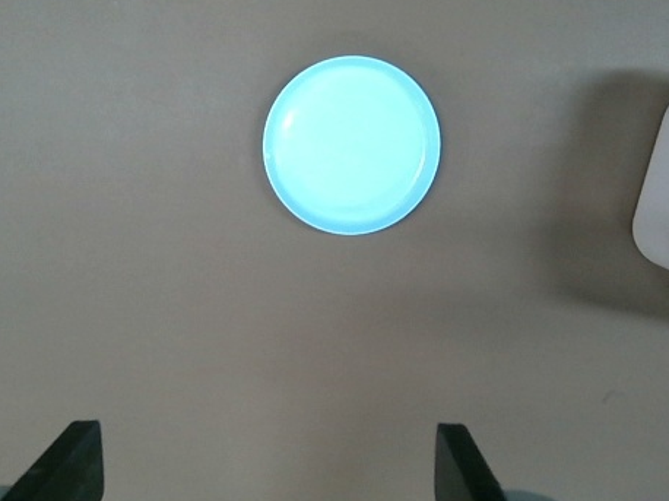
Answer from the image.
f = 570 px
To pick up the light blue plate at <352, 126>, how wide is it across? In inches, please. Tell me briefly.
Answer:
The breadth of the light blue plate at <352, 126> is about 7.3 in.
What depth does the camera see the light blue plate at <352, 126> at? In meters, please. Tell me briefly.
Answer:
The depth of the light blue plate at <352, 126> is 0.599 m.
